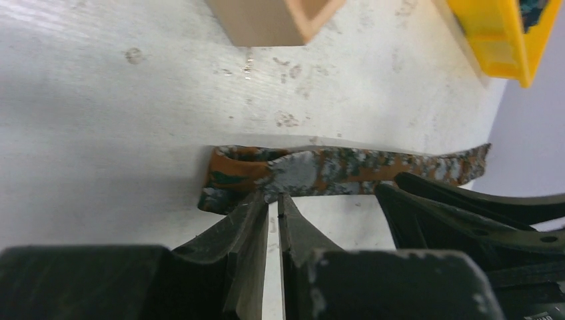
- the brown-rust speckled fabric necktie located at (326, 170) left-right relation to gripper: Right
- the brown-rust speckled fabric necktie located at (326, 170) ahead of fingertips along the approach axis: 5 cm
